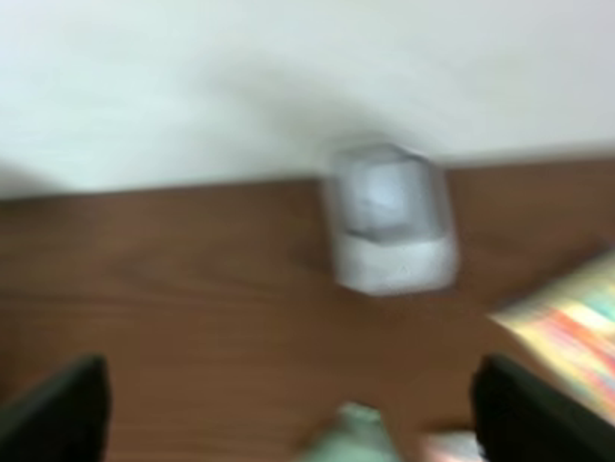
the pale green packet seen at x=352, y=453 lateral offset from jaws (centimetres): 5 to the right
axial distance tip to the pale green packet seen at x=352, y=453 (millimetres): 185
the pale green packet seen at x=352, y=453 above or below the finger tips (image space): below
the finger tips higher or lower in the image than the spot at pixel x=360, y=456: higher
